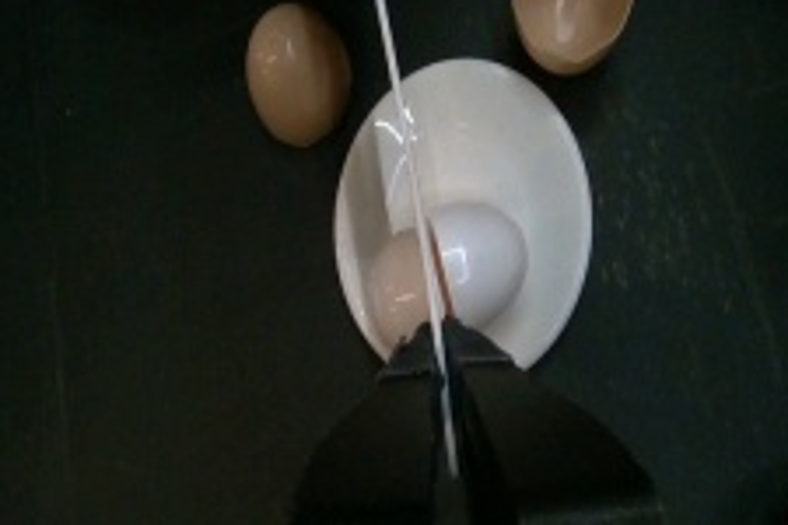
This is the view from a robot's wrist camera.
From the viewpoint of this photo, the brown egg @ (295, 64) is 8.6in away.
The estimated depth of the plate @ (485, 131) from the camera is 8.7in.
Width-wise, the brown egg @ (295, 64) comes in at 1.6in.
